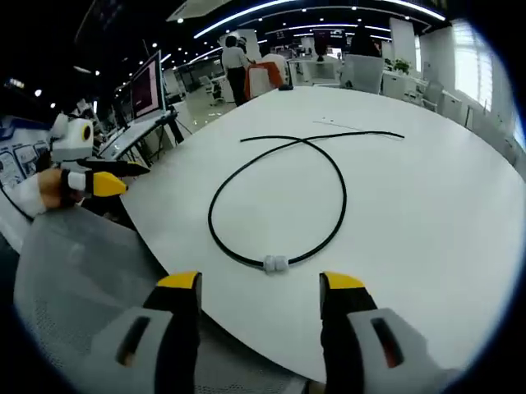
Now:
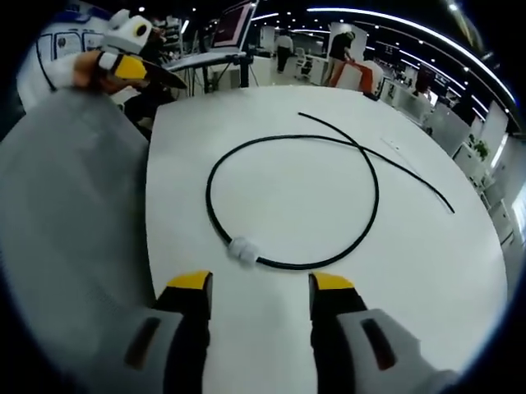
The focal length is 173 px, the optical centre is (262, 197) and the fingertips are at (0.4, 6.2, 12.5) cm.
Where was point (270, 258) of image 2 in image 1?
[295, 256]
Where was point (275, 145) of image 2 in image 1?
[242, 177]
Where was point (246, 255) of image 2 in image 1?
[280, 264]
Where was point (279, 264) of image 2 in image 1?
[303, 256]
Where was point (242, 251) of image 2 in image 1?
[275, 264]
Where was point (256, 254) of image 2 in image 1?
[285, 259]
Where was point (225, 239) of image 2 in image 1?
[257, 265]
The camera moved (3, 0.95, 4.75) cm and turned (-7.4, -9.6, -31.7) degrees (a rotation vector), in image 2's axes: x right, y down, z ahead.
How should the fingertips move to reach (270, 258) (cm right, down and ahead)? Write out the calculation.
Match in image 1: (295, 256)
Lens distortion: small
With the camera's turn undone = (295, 256) rotated by (7.4, 9.6, 31.7) degrees = (292, 250)
Parallax in x = 292 - 270 = 22 px
Pixels from centre = 292 - 262 = 30 px
Depth = (focal length * move right - pixels from centre * move ahead) / parallax = (173 * 3 - 30 * 4.75) / 22 = (519 - 142.5) / 22 = 376.5 / 22 = 17.1 cm
Right of the camera ≈ 0.8 cm
Down from the camera ≈ 6.4 cm
Offset = (right, down, depth) - fingertips = (0.8, 6.4, 17.1) - (0.4, 6.2, 12.5) = (0.4, 0.2, 4.6) cm
If I closed now, would that point be between the fingertips? no
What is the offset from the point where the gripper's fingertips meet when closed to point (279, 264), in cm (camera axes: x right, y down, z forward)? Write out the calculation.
Match in image 1: (303, 256)
Lens distortion: small
With the camera's turn undone = (303, 256) rotated by (7.4, 9.6, 31.7) degrees = (299, 255)
Parallax in x = 299 - 279 = 20 px
Pixels from centre = 299 - 262 = 37 px
Depth = (focal length * move right - pixels from centre * move ahead) / parallax = (173 * 3 - 37 * 4.75) / 20 = (519 - 175.75) / 20 = 343.25 / 20 = 17.2 cm
Right of the camera ≈ 1.8 cm
Down from the camera ≈ 7.1 cm
Offset = (right, down, depth) - fingertips = (1.8, 7.1, 17.2) - (0.4, 6.2, 12.5) = (1.4, 0.9, 4.7) cm
If I closed now, would that point be between the fingertips? no
